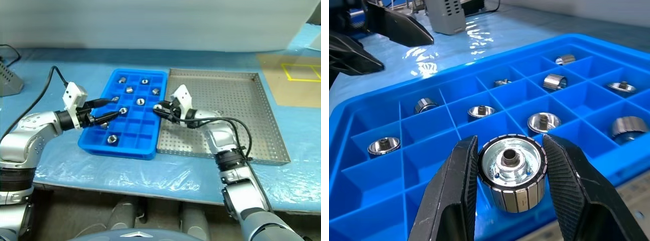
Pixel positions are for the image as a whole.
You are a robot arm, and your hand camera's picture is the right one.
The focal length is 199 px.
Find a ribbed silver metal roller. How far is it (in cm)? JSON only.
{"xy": [513, 172], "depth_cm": 9.4}
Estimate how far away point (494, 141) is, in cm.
11.3
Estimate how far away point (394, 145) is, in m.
0.21
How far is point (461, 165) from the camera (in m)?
0.07
